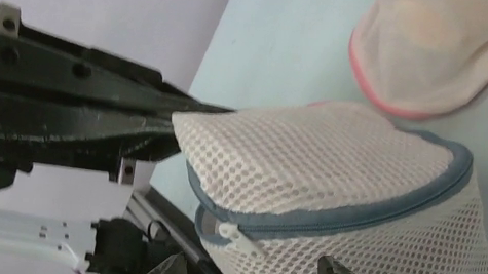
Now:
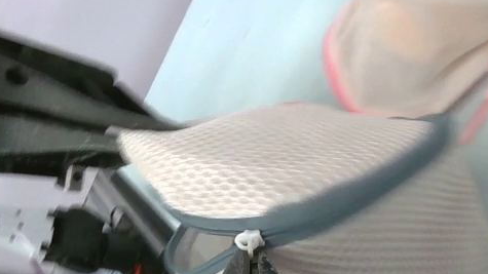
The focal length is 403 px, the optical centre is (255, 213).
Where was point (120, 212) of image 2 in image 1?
[157, 226]
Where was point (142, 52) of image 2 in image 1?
[171, 75]
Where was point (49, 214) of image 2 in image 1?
[93, 226]
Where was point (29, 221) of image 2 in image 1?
[73, 233]
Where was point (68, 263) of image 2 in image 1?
[109, 272]
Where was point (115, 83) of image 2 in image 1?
[163, 81]
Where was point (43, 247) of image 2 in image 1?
[87, 257]
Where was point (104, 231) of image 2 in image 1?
[143, 240]
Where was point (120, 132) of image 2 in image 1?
[172, 114]
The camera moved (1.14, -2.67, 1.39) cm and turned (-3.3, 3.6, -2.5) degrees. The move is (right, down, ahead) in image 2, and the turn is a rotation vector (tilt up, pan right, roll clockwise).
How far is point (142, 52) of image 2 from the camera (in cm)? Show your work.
In image 1: (171, 75)
Lens distortion: small
Corrected for the turn = (171, 75) rotated by (3.3, -3.6, 2.5) degrees = (149, 42)
Disparity in y = 42 - 52 = -10 px
Pixels from centre = 42 - 213 = -171 px
Depth = (focal length × move down - pixels from centre × move ahead) / disparity = (403 × (-2.67) - (-171) × 1.39) / (-10) = (-1076.01 - (-237.69)) / (-10) = -838.32 / (-10) = 83.8 cm
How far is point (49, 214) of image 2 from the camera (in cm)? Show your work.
In image 1: (93, 226)
Lens distortion: small
Corrected for the turn = (93, 226) rotated by (3.3, -3.6, 2.5) degrees = (63, 195)
Disparity in y = 195 - 214 = -19 px
Pixels from centre = 195 - 213 = -18 px
Depth = (focal length × move down - pixels from centre × move ahead) / disparity = (403 × (-2.67) - (-18) × 1.39) / (-19) = (-1076.01 - (-25.02)) / (-19) = -1050.99 / (-19) = 55.3 cm
